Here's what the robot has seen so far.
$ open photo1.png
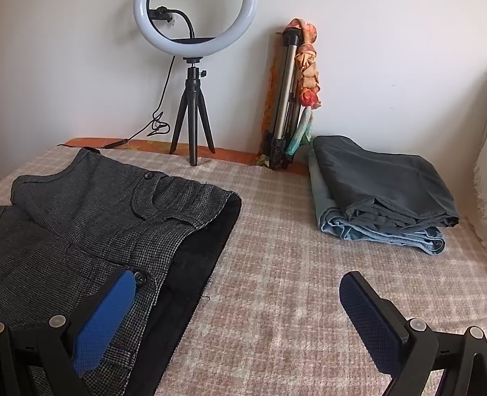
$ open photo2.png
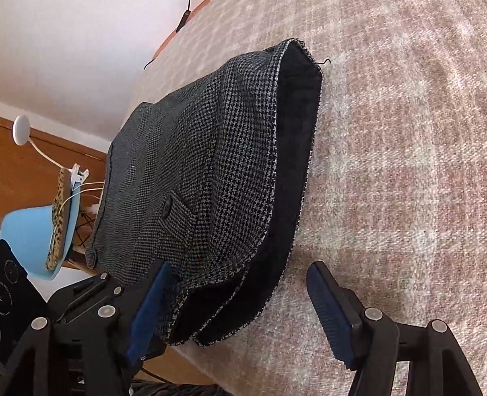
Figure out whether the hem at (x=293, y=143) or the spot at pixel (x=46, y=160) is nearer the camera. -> the hem at (x=293, y=143)
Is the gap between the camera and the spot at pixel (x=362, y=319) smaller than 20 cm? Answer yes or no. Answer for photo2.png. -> yes
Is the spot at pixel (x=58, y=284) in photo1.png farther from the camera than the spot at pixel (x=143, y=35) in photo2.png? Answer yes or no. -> no
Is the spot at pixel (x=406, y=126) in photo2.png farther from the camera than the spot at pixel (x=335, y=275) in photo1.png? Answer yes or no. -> no
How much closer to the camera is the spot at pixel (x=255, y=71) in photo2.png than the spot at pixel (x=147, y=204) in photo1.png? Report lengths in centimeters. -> 19.7 cm
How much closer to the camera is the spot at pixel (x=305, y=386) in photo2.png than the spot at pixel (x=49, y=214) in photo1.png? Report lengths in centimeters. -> 14.4 cm
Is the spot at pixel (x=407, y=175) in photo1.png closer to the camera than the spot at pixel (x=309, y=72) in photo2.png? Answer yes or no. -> no
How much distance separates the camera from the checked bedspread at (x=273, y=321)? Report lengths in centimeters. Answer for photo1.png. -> 22.8 cm
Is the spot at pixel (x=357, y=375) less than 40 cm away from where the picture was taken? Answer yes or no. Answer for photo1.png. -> yes
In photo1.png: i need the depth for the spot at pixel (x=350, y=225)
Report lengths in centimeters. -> 31.7 cm
